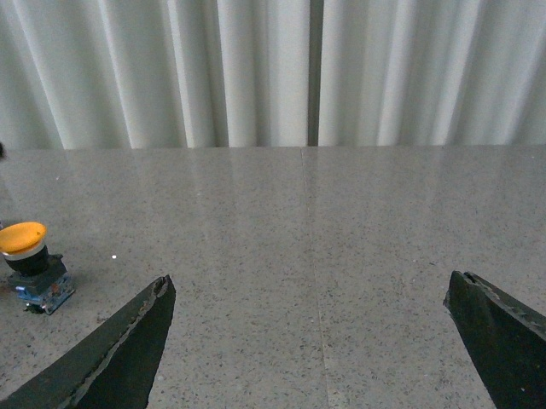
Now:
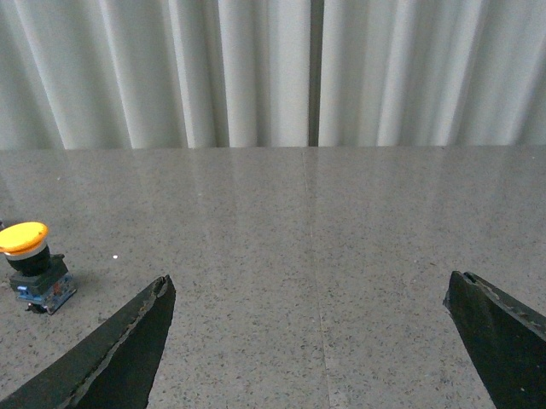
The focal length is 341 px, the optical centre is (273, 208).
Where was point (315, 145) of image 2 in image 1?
[314, 144]
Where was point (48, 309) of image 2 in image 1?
[46, 309]
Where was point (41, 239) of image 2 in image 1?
[39, 239]
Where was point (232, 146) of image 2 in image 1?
[231, 145]
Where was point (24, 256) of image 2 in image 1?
[22, 256]
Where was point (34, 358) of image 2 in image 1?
[32, 358]
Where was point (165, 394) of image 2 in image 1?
[164, 394]
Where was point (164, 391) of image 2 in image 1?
[162, 391]
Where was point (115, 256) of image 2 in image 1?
[114, 256]
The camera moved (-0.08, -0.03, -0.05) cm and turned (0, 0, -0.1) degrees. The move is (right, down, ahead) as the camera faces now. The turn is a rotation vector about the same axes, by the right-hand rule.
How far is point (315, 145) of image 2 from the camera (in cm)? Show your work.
Match in image 1: (314, 144)
Lens distortion: small
Without the rotation = (314, 144) rotated by (0, 0, 0.1) degrees = (314, 144)
Disparity in x = 314 − 315 = -1 px, too small to triangulate
Depth by eye ≈ 69.2 cm
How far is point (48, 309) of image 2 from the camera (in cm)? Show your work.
Match in image 1: (46, 309)
Lens distortion: small
Without the rotation = (46, 309) rotated by (0, 0, 0.1) degrees = (46, 309)
Disparity in x = 46 − 48 = -2 px, too small to triangulate
Depth by eye ≈ 29.5 cm
